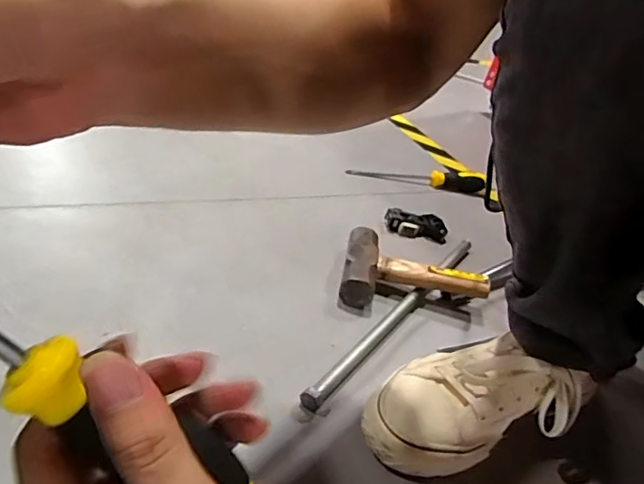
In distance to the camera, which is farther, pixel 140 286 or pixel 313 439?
pixel 140 286

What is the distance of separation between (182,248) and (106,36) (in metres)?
0.456

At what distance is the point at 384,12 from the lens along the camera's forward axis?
0.299 m

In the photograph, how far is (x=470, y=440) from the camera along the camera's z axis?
421 mm

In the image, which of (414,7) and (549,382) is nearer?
(414,7)

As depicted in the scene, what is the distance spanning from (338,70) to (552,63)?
0.358ft

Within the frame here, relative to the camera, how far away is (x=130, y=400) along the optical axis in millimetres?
151

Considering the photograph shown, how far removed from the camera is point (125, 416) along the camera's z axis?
0.492 ft

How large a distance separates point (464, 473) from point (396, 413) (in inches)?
3.05

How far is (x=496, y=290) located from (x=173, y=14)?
572mm

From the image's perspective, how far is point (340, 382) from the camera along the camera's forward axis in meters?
0.478

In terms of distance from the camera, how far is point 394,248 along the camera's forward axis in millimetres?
720

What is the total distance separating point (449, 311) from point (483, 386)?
17.6 centimetres

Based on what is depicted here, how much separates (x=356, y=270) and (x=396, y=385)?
14.8cm

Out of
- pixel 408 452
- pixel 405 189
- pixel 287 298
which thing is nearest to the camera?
pixel 408 452

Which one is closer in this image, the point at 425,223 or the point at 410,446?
the point at 410,446

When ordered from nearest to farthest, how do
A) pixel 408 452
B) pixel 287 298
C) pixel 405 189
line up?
pixel 408 452
pixel 287 298
pixel 405 189

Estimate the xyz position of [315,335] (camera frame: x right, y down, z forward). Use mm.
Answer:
(-7, 94, 531)

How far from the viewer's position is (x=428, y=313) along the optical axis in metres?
0.602

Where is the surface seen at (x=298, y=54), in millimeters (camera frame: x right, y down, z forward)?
(-11, -89, 254)

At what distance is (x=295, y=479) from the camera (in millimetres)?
394

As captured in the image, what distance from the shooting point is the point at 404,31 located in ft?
1.010

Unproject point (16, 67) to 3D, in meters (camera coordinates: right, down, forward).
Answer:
(-0.084, -0.048, 0.149)
